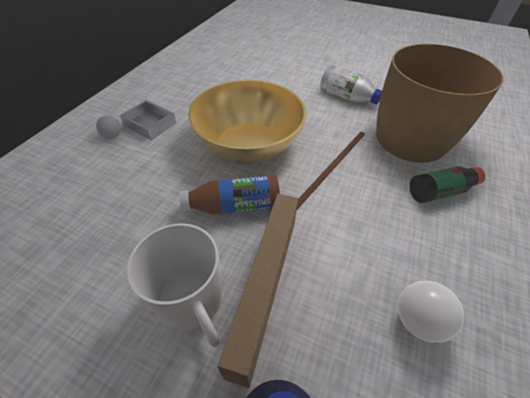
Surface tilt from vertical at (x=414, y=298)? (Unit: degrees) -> 41°
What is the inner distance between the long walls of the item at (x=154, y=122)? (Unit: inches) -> 2.3 in
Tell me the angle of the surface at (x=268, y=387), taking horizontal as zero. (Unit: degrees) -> 66°
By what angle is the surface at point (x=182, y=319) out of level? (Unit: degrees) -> 86°
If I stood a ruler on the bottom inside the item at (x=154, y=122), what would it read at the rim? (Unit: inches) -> 0.8 in
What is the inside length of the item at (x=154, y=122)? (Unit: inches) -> 2.8 in
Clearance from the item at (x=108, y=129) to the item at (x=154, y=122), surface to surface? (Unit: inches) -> 0.5 in
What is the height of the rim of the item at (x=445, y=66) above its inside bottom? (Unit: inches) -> 5.7 in
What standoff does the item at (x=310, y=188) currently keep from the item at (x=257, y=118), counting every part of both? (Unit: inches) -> 2.9 in
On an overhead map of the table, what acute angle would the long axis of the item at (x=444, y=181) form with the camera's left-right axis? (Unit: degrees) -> 16°
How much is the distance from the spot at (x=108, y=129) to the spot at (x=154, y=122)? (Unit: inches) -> 3.5 in
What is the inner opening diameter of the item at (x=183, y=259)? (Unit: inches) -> 3.4 in
